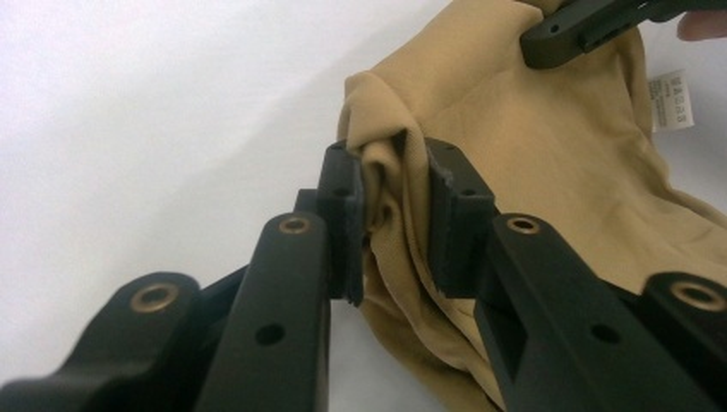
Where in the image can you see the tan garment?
(532, 155)

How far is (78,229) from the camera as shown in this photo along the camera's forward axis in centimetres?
13.7

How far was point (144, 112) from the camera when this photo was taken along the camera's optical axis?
0.528 ft

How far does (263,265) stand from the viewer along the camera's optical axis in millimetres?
66

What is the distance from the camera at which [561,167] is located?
17.3 centimetres

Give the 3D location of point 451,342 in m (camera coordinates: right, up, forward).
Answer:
(0.027, -0.042, 0.114)

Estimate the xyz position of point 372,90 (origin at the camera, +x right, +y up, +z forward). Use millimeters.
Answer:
(3, 32, 103)

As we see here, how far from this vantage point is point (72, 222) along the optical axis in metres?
0.14

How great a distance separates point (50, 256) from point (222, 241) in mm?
58

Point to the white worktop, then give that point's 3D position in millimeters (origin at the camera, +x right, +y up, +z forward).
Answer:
(155, 112), at (-91, 41, 162)

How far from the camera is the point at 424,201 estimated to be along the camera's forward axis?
9.8cm

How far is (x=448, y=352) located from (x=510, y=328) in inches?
1.79

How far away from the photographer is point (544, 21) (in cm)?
15.6

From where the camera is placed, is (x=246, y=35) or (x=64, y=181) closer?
(x=64, y=181)

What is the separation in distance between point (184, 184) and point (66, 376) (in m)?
0.12

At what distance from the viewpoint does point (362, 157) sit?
0.330 feet

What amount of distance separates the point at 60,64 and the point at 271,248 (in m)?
0.16

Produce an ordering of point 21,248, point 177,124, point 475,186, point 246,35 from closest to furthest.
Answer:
point 475,186 < point 21,248 < point 177,124 < point 246,35

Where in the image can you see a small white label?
(672, 100)

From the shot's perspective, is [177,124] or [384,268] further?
[177,124]
